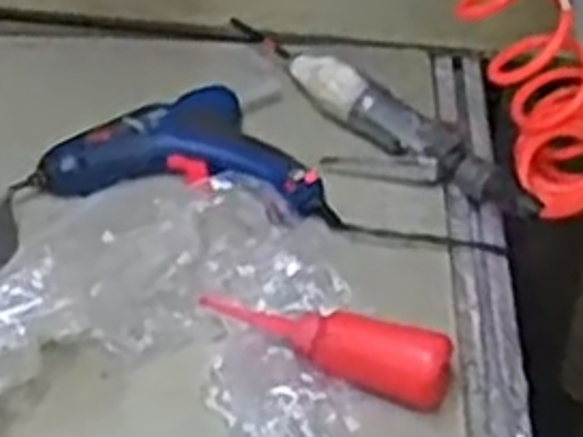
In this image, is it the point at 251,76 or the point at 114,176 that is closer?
the point at 114,176

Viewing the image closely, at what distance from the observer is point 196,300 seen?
0.97 metres

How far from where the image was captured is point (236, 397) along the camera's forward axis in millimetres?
907

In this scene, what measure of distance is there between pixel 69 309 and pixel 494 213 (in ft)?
1.21

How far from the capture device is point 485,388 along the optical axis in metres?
0.95

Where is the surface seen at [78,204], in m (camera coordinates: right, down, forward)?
(-0.170, -0.011, 1.080)

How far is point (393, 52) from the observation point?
49.06 inches

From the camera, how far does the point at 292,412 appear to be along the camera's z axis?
2.927 feet

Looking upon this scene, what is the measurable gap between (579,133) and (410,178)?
135 millimetres

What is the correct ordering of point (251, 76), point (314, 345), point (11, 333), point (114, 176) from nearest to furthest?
point (11, 333) < point (314, 345) < point (114, 176) < point (251, 76)

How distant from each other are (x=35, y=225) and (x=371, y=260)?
25.8 cm

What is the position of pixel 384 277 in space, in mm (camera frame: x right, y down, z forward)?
(68, 43, 1010)

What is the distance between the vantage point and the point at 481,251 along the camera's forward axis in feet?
3.42

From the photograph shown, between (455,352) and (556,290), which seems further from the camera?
(556,290)

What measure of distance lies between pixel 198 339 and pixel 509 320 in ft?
0.74

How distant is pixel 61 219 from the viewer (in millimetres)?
1048

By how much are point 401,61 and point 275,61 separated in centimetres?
12.2

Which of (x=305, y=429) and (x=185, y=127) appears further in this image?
(x=185, y=127)

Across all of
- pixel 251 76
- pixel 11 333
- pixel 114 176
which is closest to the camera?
pixel 11 333

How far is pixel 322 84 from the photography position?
116.4cm

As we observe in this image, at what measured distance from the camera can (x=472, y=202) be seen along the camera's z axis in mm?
1081

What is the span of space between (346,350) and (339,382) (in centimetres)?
2.2

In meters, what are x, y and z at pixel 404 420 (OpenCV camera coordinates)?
(0.074, 0.133, 0.906)
